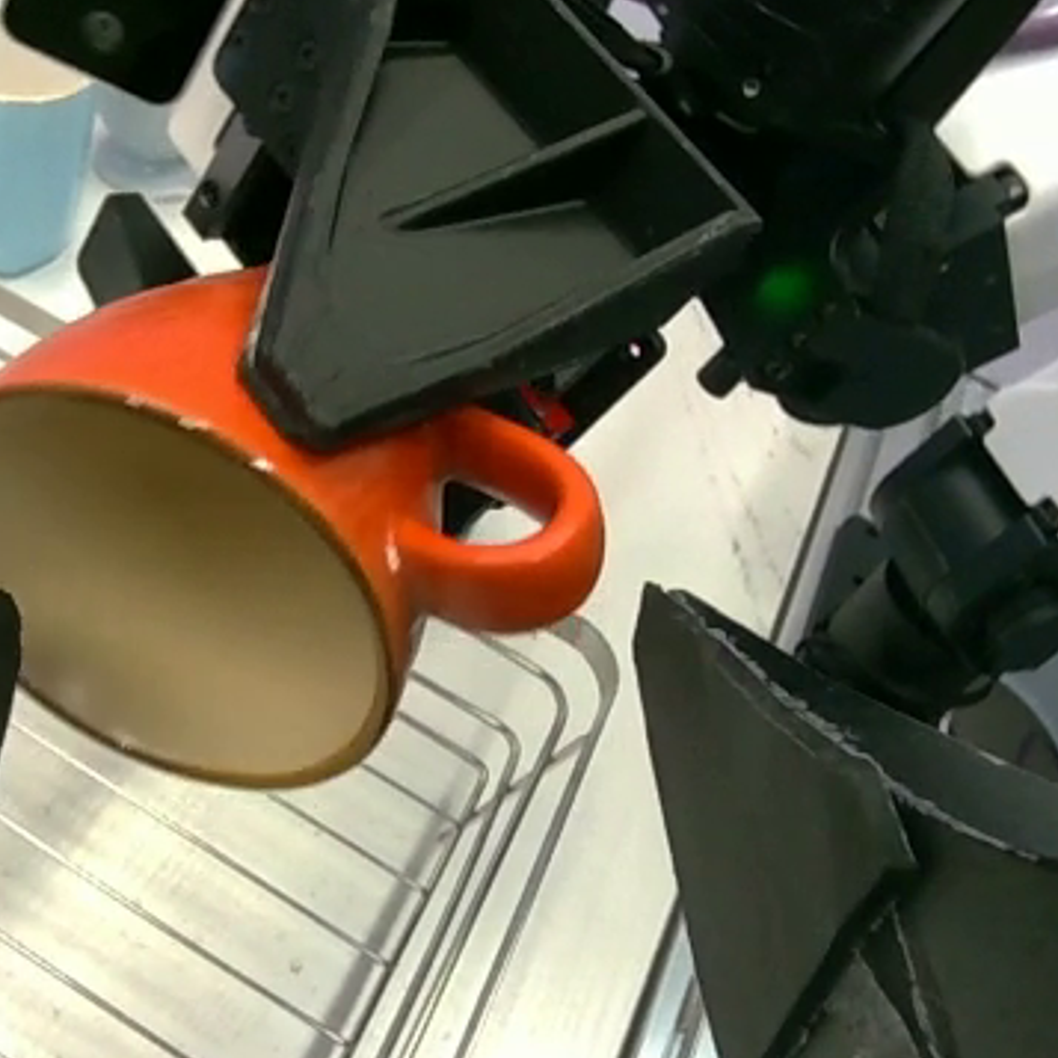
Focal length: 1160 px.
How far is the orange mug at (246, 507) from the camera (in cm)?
13.6
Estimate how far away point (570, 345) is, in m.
0.15
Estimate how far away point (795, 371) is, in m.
0.29
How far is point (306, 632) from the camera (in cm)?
13.3
